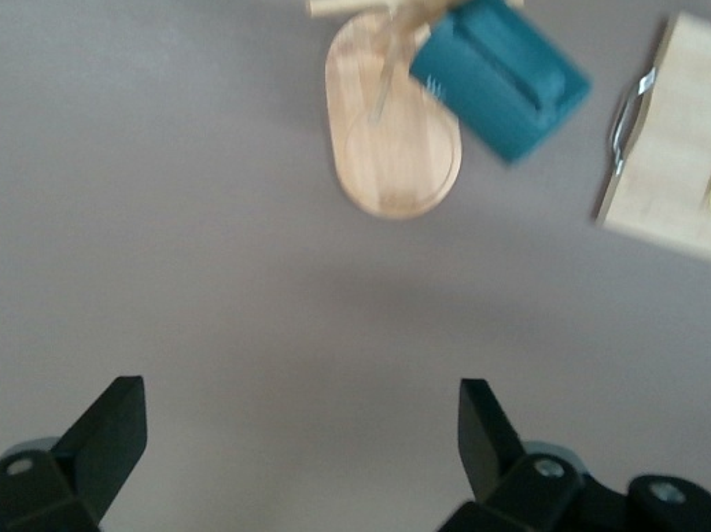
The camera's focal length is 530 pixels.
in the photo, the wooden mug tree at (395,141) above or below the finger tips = above
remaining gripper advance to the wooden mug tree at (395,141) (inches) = 16
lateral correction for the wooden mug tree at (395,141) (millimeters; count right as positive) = +75
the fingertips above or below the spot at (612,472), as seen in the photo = above
